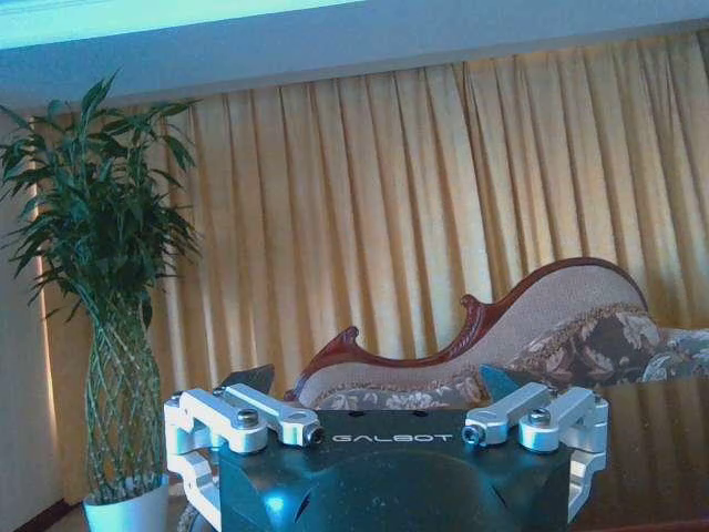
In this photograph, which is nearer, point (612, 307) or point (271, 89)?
point (612, 307)

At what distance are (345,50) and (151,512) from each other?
235.4 cm

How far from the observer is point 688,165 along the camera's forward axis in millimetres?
2608

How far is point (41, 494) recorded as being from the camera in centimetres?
237.5

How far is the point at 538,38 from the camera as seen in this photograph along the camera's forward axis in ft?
7.848

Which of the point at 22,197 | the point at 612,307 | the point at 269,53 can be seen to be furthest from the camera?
the point at 22,197

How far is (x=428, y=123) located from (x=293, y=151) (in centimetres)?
83.0

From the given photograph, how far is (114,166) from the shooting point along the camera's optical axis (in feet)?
7.208

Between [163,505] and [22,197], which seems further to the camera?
[22,197]

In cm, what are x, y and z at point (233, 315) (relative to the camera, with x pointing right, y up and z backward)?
(-72.4, -26.2, -257.8)

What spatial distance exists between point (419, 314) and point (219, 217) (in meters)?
1.315

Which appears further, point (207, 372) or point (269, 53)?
point (207, 372)

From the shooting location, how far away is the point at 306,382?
1.983 metres

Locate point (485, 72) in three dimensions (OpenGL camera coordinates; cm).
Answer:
(79.4, 121.3, -265.5)

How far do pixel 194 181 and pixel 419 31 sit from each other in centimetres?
151.3

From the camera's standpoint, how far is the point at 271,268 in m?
2.588

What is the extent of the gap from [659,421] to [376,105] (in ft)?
7.766

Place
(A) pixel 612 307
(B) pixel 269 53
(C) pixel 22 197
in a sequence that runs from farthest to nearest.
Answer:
1. (C) pixel 22 197
2. (B) pixel 269 53
3. (A) pixel 612 307

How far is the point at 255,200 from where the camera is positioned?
2.611 m

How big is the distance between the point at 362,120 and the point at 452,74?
610 millimetres

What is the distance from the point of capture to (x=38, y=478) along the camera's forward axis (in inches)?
93.14

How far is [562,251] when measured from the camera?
257.2 cm

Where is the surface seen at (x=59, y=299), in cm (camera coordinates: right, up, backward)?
(-174.5, -17.0, -254.9)
